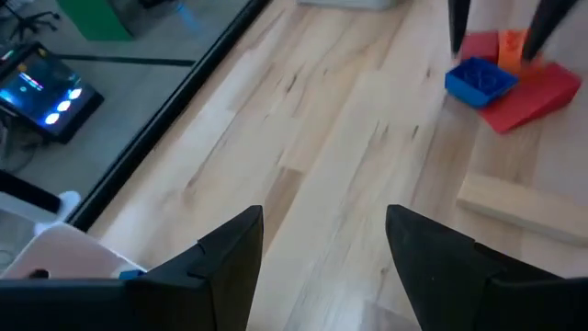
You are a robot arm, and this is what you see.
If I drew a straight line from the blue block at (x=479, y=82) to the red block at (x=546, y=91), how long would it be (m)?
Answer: ~0.048 meters
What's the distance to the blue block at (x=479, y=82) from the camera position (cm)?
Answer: ~25.6 centimeters
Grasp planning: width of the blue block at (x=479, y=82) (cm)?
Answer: ~4.7 centimeters
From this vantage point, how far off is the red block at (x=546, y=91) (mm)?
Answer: ~234 millimeters
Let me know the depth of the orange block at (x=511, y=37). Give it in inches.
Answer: ~10.6 inches
